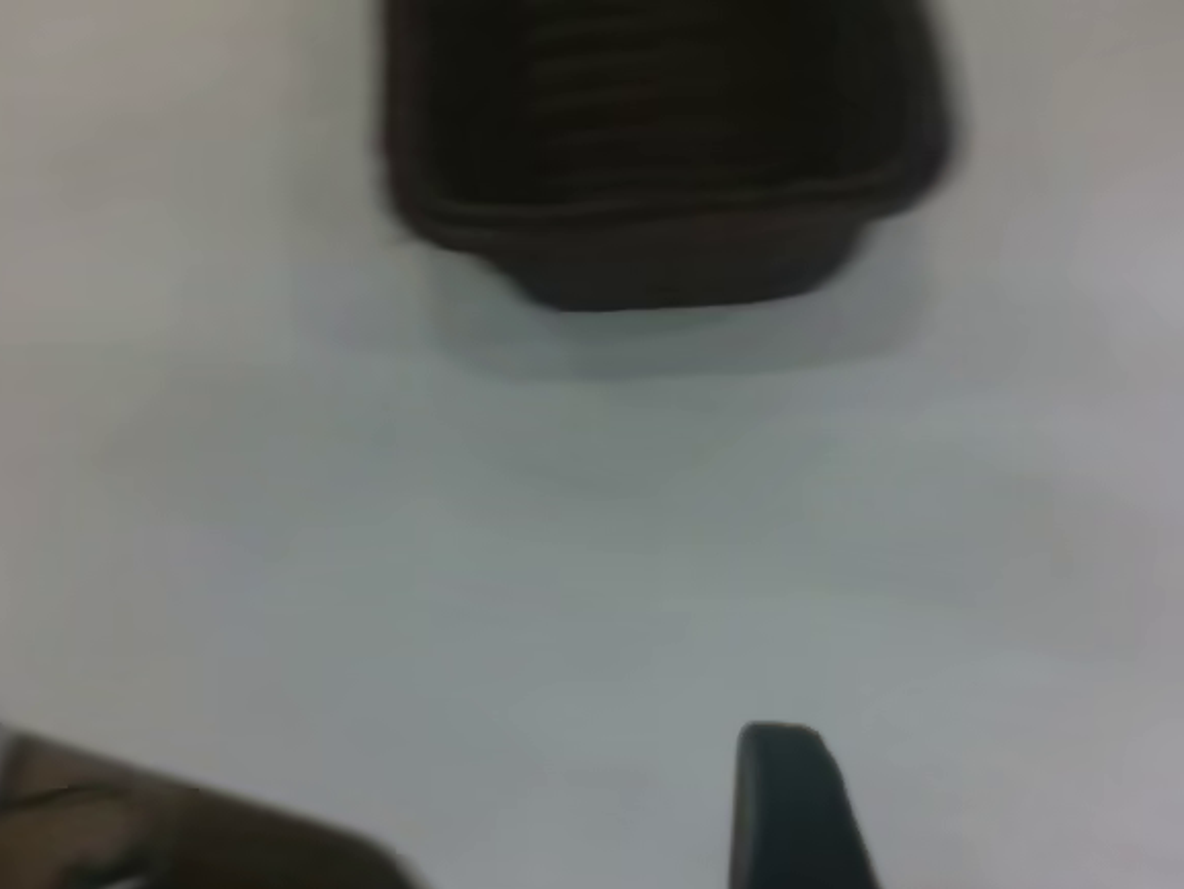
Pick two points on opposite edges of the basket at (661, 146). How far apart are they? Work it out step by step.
Physical size ≈ 18.6 cm
Edges: (384, 156), (949, 156)
Size in the image = 949 − 384 = 565 px
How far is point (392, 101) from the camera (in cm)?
44.2
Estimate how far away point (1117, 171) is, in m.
0.51
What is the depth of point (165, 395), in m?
0.52
